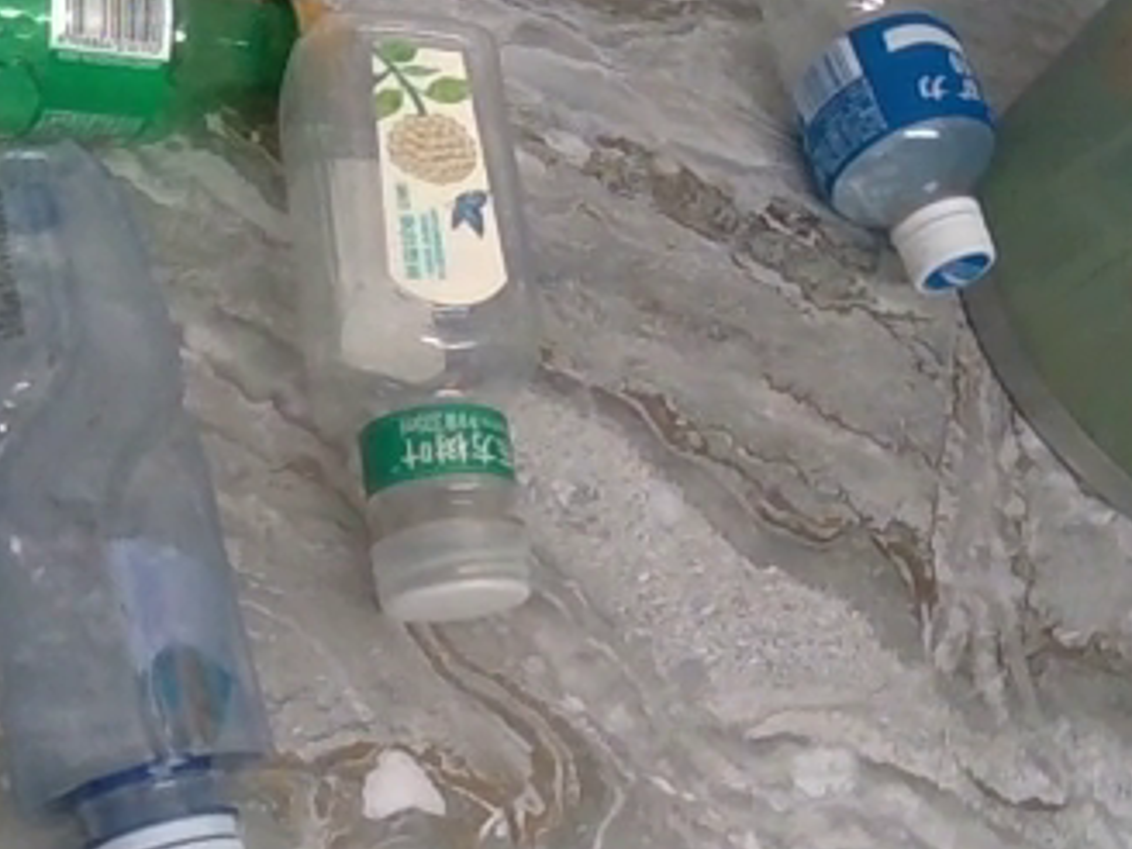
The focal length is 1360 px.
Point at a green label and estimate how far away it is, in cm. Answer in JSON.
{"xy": [446, 440], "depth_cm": 34.4}
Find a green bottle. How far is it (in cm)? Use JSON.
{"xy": [8, 8], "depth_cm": 32.8}
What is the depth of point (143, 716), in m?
0.274
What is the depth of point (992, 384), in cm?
51.0
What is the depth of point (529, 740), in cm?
36.7
